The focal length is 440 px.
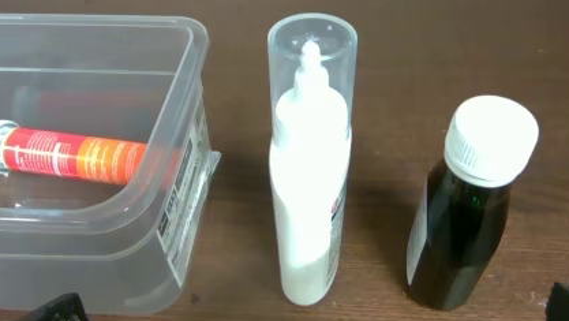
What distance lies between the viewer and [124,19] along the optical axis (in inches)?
9.26

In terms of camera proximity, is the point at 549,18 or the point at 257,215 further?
the point at 549,18

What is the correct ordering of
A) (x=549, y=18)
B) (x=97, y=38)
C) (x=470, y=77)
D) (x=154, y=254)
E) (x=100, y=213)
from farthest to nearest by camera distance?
(x=549, y=18)
(x=470, y=77)
(x=97, y=38)
(x=154, y=254)
(x=100, y=213)

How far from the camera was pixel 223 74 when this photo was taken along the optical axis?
368 mm

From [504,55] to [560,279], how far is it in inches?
8.33

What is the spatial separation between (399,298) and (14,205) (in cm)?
23.9

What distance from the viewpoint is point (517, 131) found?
0.15 meters

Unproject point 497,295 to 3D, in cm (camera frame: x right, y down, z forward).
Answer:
(11.1, 7.1, 22.8)

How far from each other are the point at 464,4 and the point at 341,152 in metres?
0.35

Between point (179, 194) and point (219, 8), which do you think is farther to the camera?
point (219, 8)

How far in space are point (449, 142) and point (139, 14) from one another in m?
0.37

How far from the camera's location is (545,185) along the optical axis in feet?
0.90

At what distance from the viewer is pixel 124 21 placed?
235 millimetres

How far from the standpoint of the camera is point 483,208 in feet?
0.55

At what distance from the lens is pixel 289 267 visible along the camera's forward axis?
20.4 centimetres

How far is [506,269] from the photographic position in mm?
237

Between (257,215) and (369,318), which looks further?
(257,215)

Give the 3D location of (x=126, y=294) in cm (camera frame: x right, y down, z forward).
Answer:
(-7.3, 6.2, 20.8)

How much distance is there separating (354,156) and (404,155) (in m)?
0.03

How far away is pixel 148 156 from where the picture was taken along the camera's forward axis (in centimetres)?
17.3

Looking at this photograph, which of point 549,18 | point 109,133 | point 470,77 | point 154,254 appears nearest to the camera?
point 154,254

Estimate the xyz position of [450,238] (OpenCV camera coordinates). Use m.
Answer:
(0.069, 0.032, 0.181)

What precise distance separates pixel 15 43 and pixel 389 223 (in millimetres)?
237
